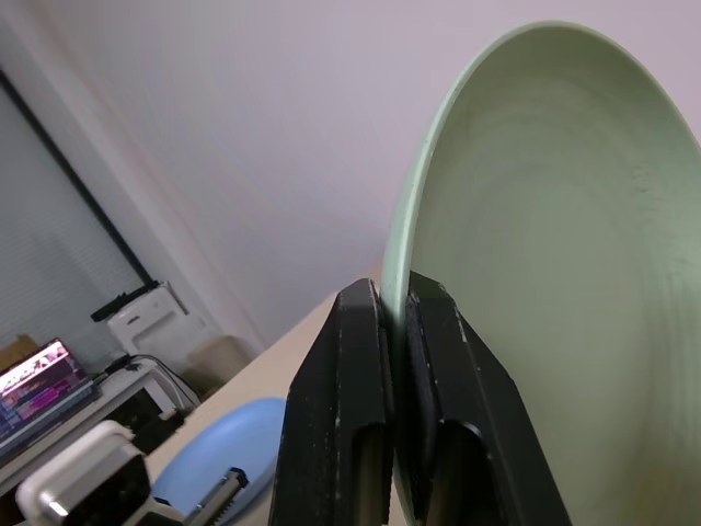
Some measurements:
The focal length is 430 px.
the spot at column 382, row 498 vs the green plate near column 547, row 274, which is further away the green plate near column 547, row 274
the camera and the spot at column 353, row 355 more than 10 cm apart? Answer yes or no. no
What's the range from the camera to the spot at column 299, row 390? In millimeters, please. 65 mm
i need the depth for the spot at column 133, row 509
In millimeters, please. 208 mm
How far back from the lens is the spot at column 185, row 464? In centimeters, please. 53.6 cm
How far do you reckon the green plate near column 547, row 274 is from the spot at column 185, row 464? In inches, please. 21.0 in
